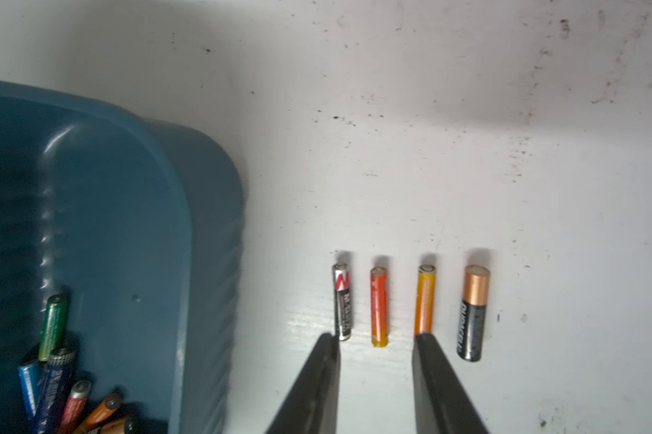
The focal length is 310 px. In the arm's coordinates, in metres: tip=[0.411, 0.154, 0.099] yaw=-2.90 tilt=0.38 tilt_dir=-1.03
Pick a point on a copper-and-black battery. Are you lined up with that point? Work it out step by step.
Copper-and-black battery: at (472, 320)
Where the gripper would land: (387, 248)
Gap right in the picture ≈ 0.047 m
Gap up in the picture ≈ -0.031 m
Picture right, in the arm's axes = (cos(yaw), sin(yaw)) = (cos(-2.90), sin(-2.90)) = (-0.971, -0.239)
Picture up, in the arm's axes = (-sin(yaw), cos(yaw)) = (0.239, -0.971)
Move = gap right × picture right + gap up × picture up = 0.047 × (-0.971, -0.239) + (-0.031) × (0.239, -0.971) = (-0.053, 0.019) m
Target = tip + move = (0.411, 0.154) + (-0.053, 0.019) = (0.358, 0.173) m
Length of the move = √((-0.053)² + 0.019²) = 0.056 m
Lined up (within 0.02 m)? 0.056 ≥ 0.02, so no
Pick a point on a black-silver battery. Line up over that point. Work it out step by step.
Black-silver battery: at (341, 270)
Where the gripper would land: (387, 248)
Gap right in the picture ≈ -0.026 m
Gap up in the picture ≈ -0.010 m
Picture right, in the arm's axes = (cos(yaw), sin(yaw)) = (cos(-2.90), sin(-2.90)) = (-0.971, -0.239)
Picture up, in the arm's axes = (-sin(yaw), cos(yaw)) = (0.239, -0.971)
Move = gap right × picture right + gap up × picture up = -0.026 × (-0.971, -0.239) + (-0.010) × (0.239, -0.971) = (0.023, 0.016) m
Target = tip + move = (0.411, 0.154) + (0.023, 0.016) = (0.434, 0.170) m
Length of the move = √(0.023² + 0.016²) = 0.028 m
Lined up before the move (within 0.02 m)? 0.028 ≥ 0.02, so no
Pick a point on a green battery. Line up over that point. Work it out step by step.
Green battery: at (58, 303)
Where the gripper would land: (387, 248)
Gap right in the picture ≈ -0.219 m
Gap up in the picture ≈ -0.043 m
Picture right, in the arm's axes = (cos(yaw), sin(yaw)) = (cos(-2.90), sin(-2.90)) = (-0.971, -0.239)
Picture up, in the arm's axes = (-sin(yaw), cos(yaw)) = (0.239, -0.971)
Move = gap right × picture right + gap up × picture up = -0.219 × (-0.971, -0.239) + (-0.043) × (0.239, -0.971) = (0.202, 0.094) m
Target = tip + move = (0.411, 0.154) + (0.202, 0.094) = (0.613, 0.248) m
Length of the move = √(0.202² + 0.094²) = 0.223 m
Lined up before the move (within 0.02 m)? 0.223 ≥ 0.02, so no
